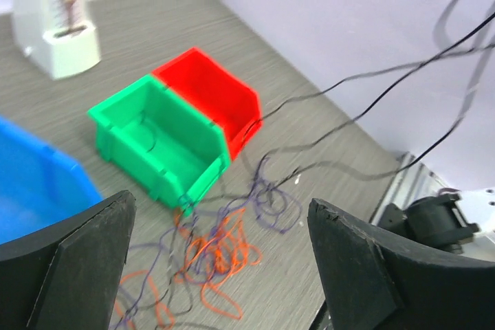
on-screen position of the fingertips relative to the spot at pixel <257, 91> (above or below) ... below
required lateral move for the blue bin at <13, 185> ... left
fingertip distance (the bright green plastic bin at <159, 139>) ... 0.35 metres
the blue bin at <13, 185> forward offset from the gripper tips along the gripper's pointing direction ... 0.13 metres
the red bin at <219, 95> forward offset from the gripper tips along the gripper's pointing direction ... 0.37 metres
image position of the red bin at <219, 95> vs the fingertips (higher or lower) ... higher
